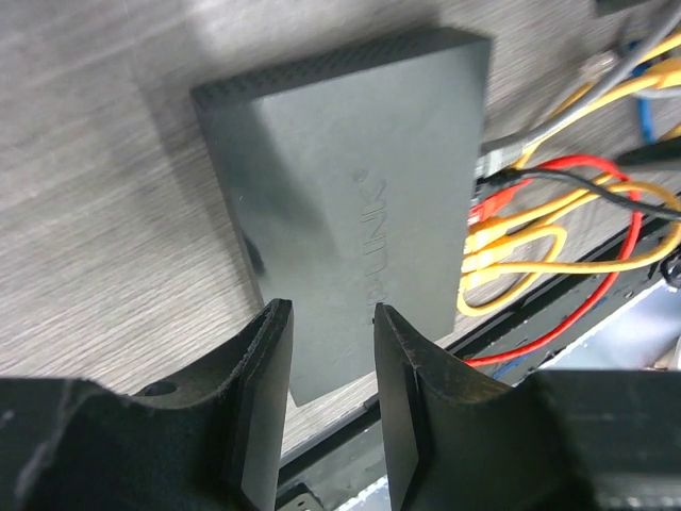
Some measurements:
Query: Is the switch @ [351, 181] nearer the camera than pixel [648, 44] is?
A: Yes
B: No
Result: A
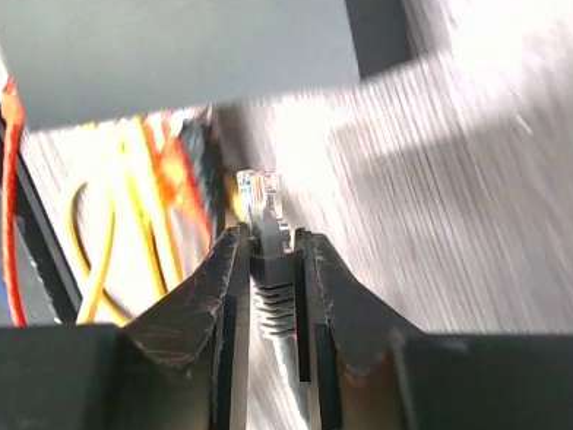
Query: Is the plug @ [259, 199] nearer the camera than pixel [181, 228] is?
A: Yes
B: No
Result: A
